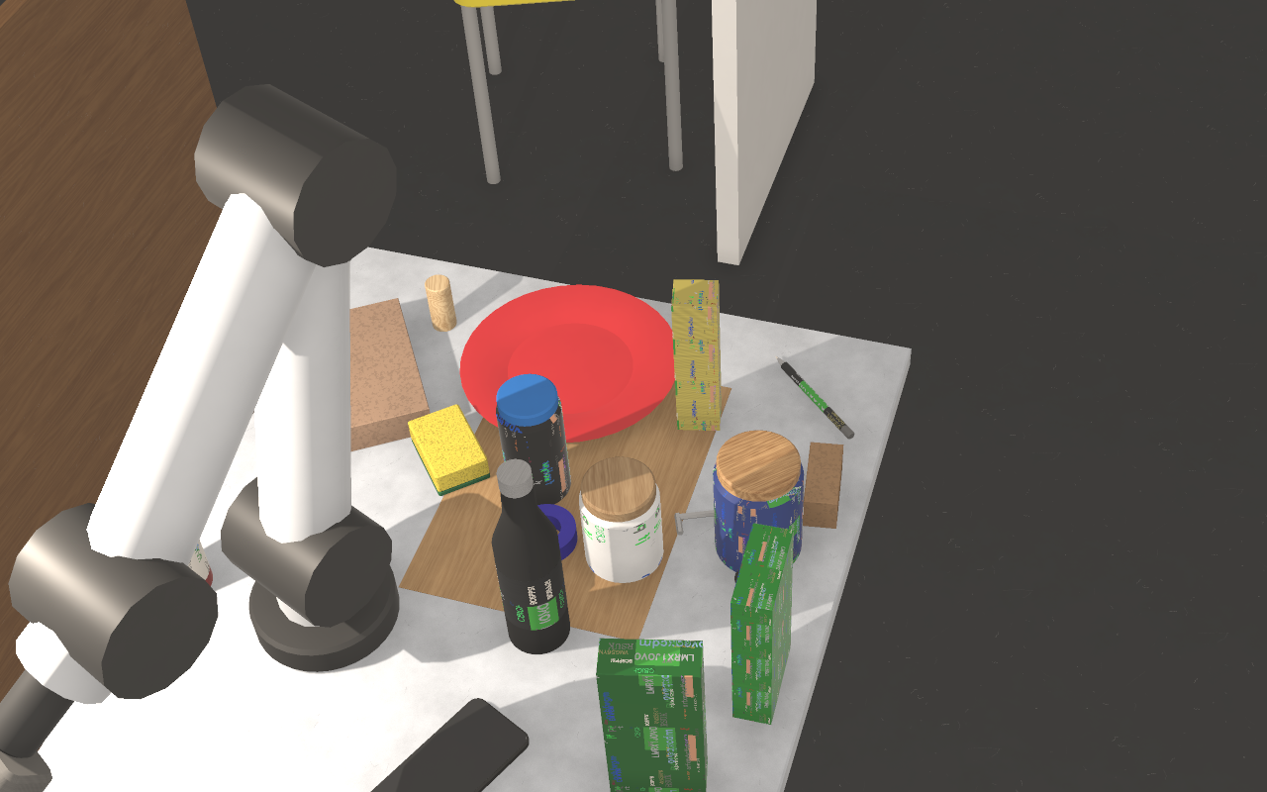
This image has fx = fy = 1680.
depth reading for the jar located at (755, 491) (m): 1.5
depth to the spot at pixel (1198, 17) (m): 3.8
camera depth of the hex key located at (689, 516) (m): 1.7
the box located at (823, 485) distance to camera (m): 1.7
the spot at pixel (473, 759) range from camera (m): 1.5
depth reading for the spot at pixel (452, 452) (m): 1.7
the spot at pixel (692, 374) observed depth (m): 1.7
